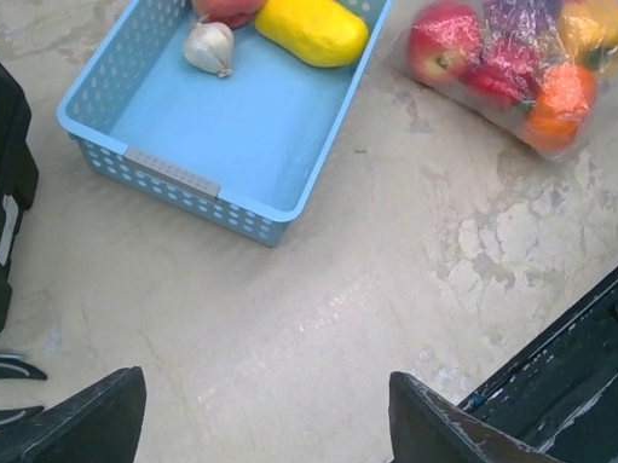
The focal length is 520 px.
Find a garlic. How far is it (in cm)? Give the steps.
Pixel: (207, 48)
Edges: (183, 47), (232, 51)
Apparent span = √((232 − 183)² + (51 − 47)²) = 49 px
True span ≈ 4.8 cm
Depth = focal length × true span ÷ apparent span = 520 × 4.8 ÷ 49 = 50.9 cm
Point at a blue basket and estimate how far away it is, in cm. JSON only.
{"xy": [211, 142], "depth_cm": 51.4}
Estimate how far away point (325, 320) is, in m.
0.478
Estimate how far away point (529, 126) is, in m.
0.532
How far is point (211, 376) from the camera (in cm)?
44.5
